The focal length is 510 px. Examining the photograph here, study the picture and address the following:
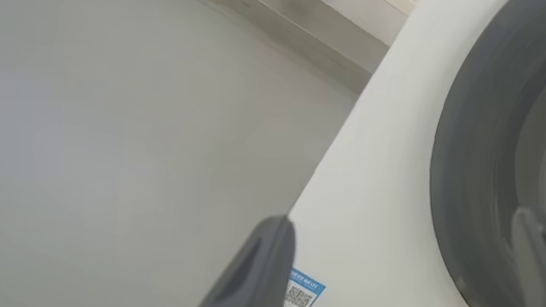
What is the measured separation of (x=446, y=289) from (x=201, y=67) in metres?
0.738

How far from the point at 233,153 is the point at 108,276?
328mm

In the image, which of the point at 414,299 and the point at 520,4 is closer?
the point at 520,4

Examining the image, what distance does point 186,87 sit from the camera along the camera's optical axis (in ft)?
3.386

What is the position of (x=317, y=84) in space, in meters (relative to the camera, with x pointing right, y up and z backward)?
(0.109, 0.162, -1.250)

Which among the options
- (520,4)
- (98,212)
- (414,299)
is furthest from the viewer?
(98,212)

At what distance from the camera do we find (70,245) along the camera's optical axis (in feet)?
2.236

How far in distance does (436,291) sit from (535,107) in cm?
23.5

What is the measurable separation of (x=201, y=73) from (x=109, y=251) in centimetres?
49.0

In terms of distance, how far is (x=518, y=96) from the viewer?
1.272 ft

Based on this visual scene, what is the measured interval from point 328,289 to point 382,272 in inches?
2.77

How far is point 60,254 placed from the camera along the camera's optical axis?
665mm

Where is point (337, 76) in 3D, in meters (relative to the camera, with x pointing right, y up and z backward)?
(0.161, 0.190, -1.287)

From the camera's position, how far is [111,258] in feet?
2.251

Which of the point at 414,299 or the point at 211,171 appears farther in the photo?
the point at 211,171

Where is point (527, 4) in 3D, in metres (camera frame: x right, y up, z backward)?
(0.186, 0.112, -0.349)

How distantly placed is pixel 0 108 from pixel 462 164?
2.156ft

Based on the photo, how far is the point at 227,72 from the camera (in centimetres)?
113.0

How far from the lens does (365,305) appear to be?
1.856ft

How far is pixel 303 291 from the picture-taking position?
58.5 centimetres

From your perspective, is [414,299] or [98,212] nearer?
[414,299]

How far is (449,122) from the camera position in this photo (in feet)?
1.346

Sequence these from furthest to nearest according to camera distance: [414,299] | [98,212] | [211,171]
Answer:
[211,171] > [98,212] > [414,299]
